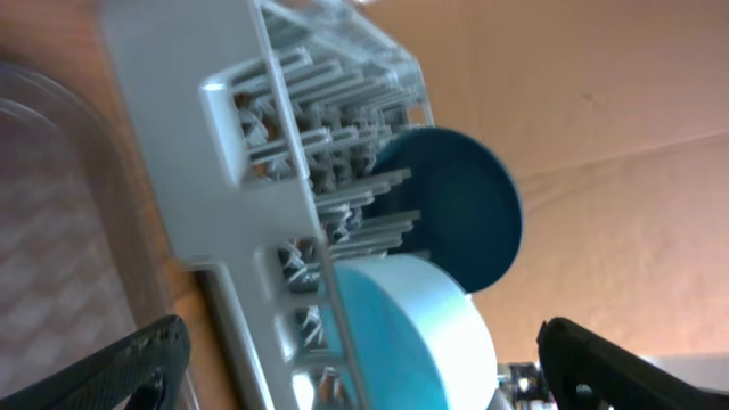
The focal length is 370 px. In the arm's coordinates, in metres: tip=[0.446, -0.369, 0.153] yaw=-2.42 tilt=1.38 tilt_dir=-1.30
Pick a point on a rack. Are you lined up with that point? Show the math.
Rack: pixel (234, 66)
Going straight down, the gripper lands at: (8, 377)
Gap right in the image ≈ -0.011 m (as if seen from straight overhead; perspective puts the point's pixel right of the landing spot)
Gap up in the image ≈ 0.145 m
Image right, in the arm's axes = (cos(yaw), sin(yaw)) = (cos(-2.42), sin(-2.42)) = (-0.751, -0.661)
Image up, in the arm's axes = (-sin(yaw), cos(yaw)) = (0.661, -0.751)
Move = gap right × image right + gap up × image up = -0.011 × (-0.751, -0.661) + 0.145 × (0.661, -0.751) = (0.104, -0.102) m
New position = tip + move = (0.446, -0.369) + (0.104, -0.102) = (0.550, -0.471) m
Distance to move = √(0.104² + (-0.102)²) = 0.146 m
Lined up (within 0.02 m)? 0.146 ≥ 0.02, so no
